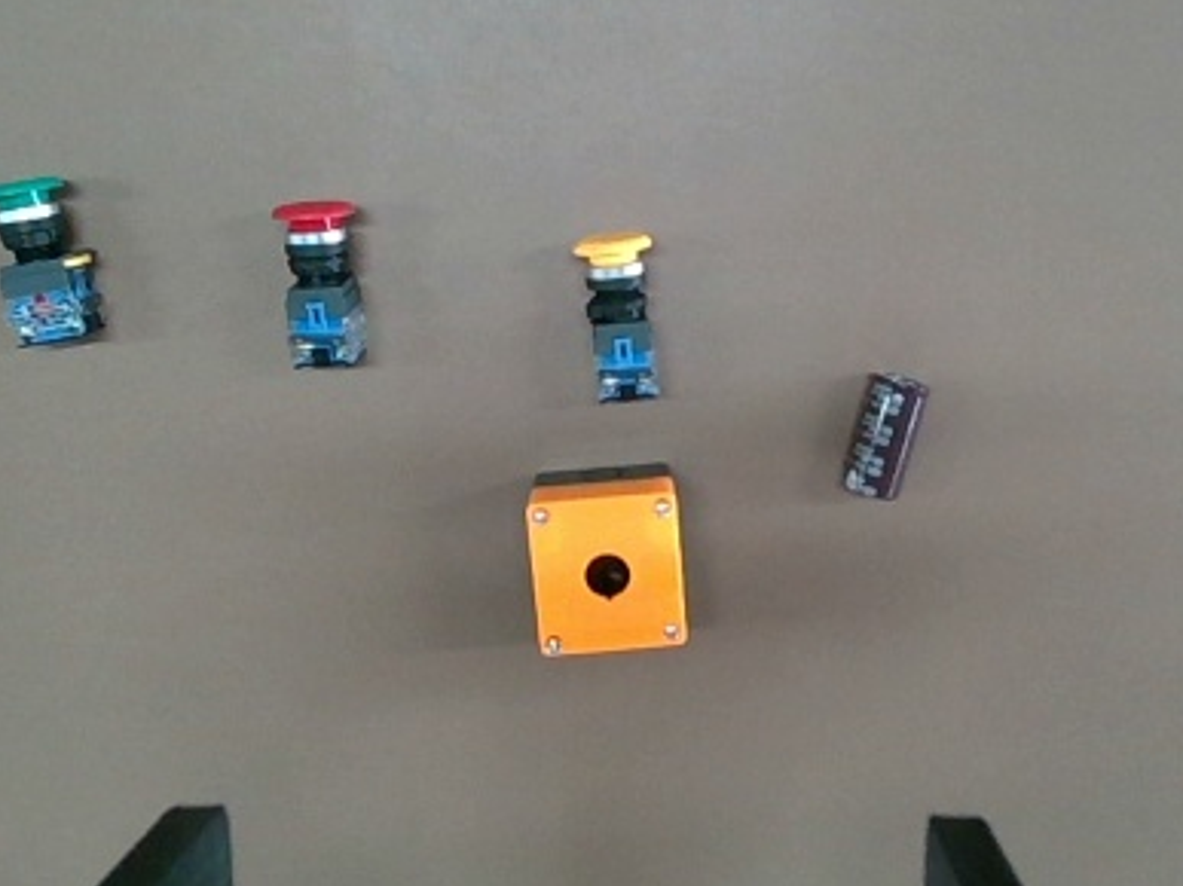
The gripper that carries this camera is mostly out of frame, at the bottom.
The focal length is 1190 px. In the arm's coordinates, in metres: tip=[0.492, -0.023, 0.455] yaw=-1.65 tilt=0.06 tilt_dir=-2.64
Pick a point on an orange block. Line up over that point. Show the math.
Orange block: pixel (609, 578)
Spot straight below the gripper: (607, 391)
Offset right in the picture: about 0.000 m
Offset up in the picture: about -0.089 m
Picture right, in the arm's axes = (cos(yaw), sin(yaw)) = (cos(-1.65), sin(-1.65)) = (-0.079, -0.997)
Picture up, in the arm's axes = (-sin(yaw), cos(yaw)) = (0.997, -0.079)
Move = offset right * picture right + offset up * picture up = 0.000 * (-0.079, -0.997) + (-0.089) * (0.997, -0.079) = (-0.089, 0.007) m
New position = tip + move = (0.492, -0.023) + (-0.089, 0.007) = (0.403, -0.016) m
Length of the move = sqrt((-0.089)^2 + 0.007^2) = 0.089 m
Lined up before moving (within 0.02 m)? 0.089 >= 0.02, so no
